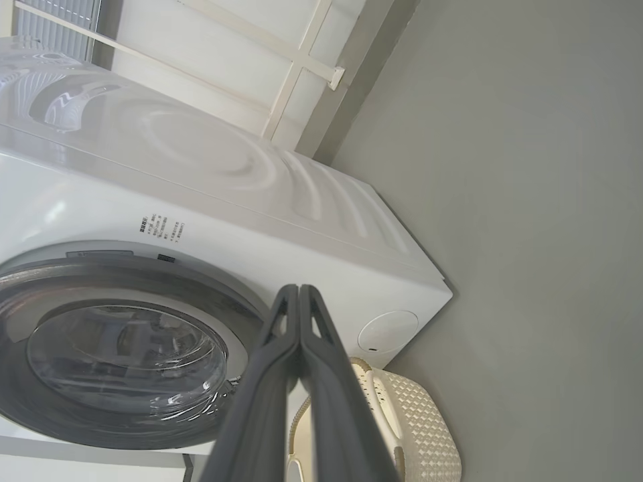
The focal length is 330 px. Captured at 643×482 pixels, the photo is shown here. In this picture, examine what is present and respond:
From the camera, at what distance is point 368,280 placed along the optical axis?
478 millimetres

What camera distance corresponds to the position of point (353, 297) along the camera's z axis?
0.48 m

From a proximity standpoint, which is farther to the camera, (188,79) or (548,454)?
(188,79)

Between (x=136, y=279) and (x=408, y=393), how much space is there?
0.38 meters

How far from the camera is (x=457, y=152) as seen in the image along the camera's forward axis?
66.4 centimetres

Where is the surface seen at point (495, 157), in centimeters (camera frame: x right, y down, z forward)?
(29.4, -14.2, 58.1)

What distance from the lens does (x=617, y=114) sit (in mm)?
427

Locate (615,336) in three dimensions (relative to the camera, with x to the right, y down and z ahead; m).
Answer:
(0.317, 0.103, 0.372)

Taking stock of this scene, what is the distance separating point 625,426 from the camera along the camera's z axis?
1.118 ft

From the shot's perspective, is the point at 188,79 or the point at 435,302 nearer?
the point at 435,302

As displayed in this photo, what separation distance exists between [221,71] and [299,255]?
0.87 metres

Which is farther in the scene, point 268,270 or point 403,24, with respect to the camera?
point 403,24

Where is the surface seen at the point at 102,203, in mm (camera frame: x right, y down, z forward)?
(-234, -40, 327)

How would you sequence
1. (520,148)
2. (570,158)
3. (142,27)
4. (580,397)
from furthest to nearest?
(142,27), (520,148), (570,158), (580,397)

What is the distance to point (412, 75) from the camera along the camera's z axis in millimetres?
868

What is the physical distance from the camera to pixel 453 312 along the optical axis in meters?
0.57

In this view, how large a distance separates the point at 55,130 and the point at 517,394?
650mm

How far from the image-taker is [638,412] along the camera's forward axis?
0.34 m

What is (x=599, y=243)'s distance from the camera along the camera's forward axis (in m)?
0.41

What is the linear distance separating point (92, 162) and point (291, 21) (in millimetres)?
893

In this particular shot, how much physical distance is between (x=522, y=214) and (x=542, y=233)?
46mm

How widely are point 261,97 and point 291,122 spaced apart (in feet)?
0.49

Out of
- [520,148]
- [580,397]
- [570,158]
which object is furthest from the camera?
[520,148]
